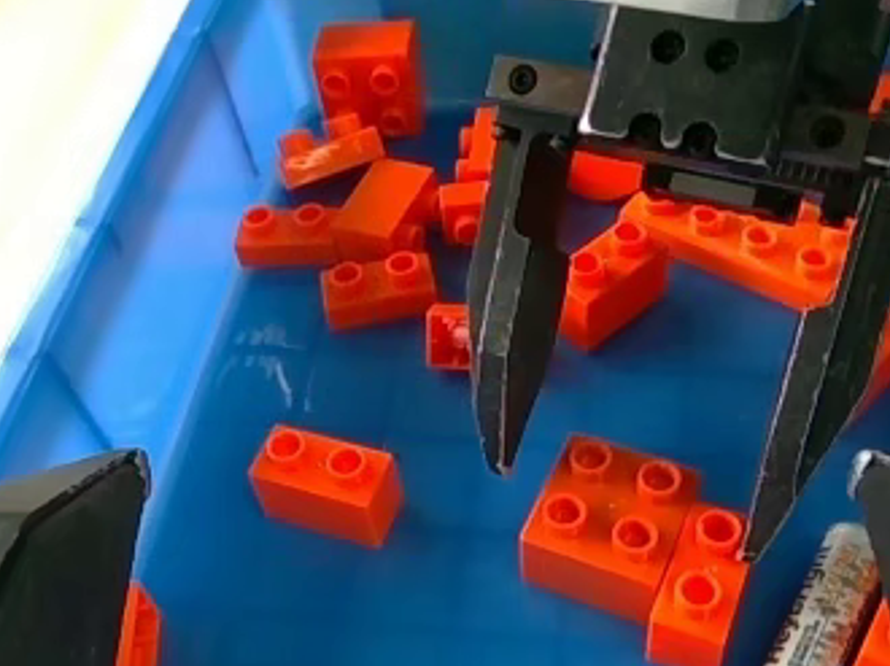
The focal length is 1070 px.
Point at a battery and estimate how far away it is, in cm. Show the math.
Pixel: (832, 613)
Opposite edges: (787, 615), (853, 647)
Size in the image = sqrt((853 - 787)**2 + (647 - 615)**2) = 73 px
True size ~ 1.3 cm
Distance from the camera = focal length * true size / size in the image = 1070 * 1.3 / 73 = 19.1 cm
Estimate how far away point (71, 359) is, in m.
0.218
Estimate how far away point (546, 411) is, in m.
0.254
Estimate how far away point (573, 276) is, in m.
0.252
